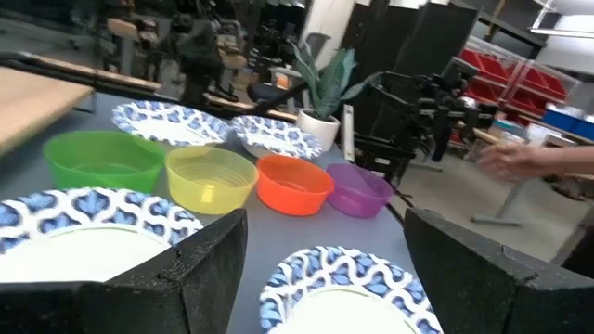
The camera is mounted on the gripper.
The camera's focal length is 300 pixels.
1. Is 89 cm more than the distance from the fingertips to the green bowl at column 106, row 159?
Yes
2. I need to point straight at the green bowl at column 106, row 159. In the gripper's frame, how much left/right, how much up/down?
Left: 27.4 cm, down: 6.8 cm
